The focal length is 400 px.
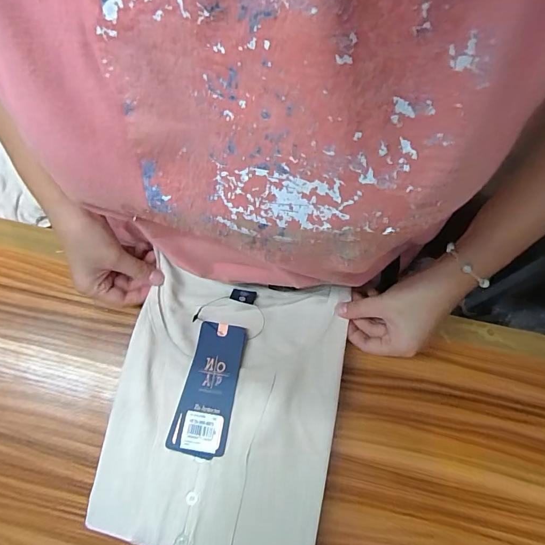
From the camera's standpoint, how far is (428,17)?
0.441ft

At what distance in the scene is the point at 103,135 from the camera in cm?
18.6

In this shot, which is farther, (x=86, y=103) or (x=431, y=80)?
(x=86, y=103)

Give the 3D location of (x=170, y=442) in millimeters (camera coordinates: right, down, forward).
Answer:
(-92, 154, 363)

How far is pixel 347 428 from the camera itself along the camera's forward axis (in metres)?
0.408

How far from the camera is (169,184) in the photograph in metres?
0.202

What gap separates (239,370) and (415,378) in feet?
0.603

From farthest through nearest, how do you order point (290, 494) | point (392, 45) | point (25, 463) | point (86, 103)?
point (25, 463), point (290, 494), point (86, 103), point (392, 45)

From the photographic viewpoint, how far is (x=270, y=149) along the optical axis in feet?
0.589

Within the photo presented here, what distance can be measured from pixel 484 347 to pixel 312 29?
39.1 cm

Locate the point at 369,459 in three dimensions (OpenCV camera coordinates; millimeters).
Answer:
(96, 185, 400)

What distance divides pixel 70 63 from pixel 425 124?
0.147m

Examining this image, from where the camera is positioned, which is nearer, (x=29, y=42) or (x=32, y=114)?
(x=29, y=42)

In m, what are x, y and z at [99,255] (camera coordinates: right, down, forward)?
(-0.162, -0.016, 0.371)

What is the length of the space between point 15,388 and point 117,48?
1.289 feet

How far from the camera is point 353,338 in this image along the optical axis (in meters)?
0.411

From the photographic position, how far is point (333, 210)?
192 mm

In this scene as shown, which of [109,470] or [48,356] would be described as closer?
[109,470]

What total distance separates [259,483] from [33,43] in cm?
35.6

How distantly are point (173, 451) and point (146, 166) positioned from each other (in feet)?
0.899

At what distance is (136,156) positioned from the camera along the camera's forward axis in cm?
19.3

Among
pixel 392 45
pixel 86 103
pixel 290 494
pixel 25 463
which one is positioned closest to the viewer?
pixel 392 45

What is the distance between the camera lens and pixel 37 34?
0.516 feet
